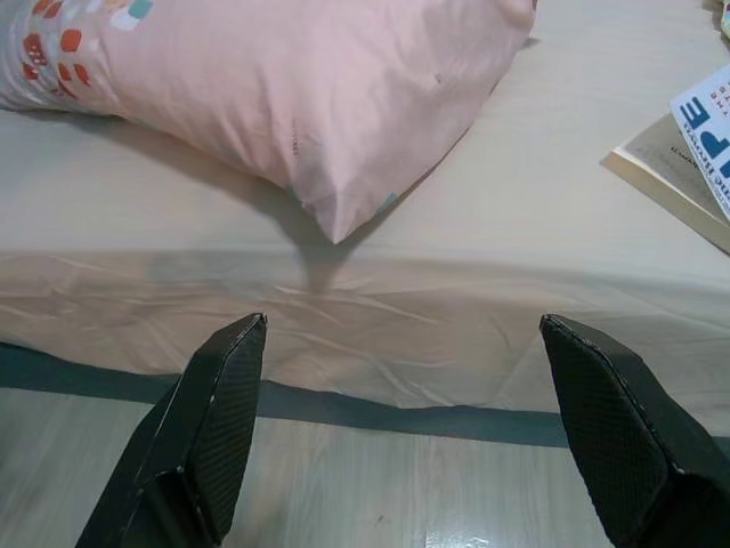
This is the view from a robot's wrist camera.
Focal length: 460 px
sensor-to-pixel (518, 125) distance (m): 0.54
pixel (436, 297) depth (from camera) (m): 0.43
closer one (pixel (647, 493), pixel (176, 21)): pixel (647, 493)
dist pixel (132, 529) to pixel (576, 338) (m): 0.09
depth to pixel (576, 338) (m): 0.10
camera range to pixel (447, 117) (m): 0.43
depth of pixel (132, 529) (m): 0.06
